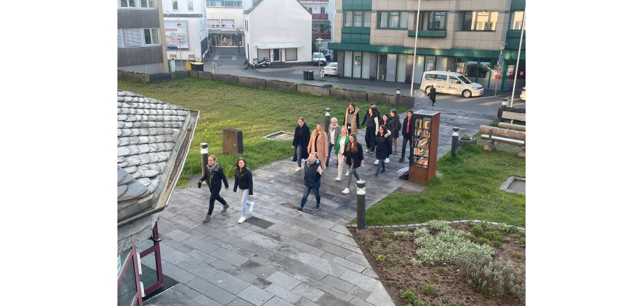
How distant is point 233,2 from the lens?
6806 centimetres

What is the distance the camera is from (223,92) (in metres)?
29.2

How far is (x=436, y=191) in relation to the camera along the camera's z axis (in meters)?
12.3

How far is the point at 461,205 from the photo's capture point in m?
11.4

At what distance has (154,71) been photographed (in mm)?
37719

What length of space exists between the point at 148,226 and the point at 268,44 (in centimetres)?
4491

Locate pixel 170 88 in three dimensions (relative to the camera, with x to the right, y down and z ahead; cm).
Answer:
(-995, -425, 3025)

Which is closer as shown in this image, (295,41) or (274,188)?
(274,188)

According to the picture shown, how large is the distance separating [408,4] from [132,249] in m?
31.5

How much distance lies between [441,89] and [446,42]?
15.4 ft

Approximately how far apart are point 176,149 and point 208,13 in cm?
6628

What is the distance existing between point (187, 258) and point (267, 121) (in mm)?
12632

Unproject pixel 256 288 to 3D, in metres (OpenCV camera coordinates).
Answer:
(-1.11, 2.30, 7.78)

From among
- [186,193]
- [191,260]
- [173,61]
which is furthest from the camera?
[173,61]

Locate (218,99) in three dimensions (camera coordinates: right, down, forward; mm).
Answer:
(-6001, -3112, 26766)

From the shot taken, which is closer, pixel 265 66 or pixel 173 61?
pixel 173 61

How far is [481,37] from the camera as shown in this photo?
103ft

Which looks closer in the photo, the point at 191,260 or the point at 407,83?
the point at 191,260

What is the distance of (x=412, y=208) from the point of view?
11.2 metres

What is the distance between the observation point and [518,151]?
16078mm

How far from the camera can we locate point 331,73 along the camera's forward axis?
3900 cm

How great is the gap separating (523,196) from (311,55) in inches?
1637

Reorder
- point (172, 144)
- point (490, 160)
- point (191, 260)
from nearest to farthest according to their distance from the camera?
point (172, 144) → point (191, 260) → point (490, 160)
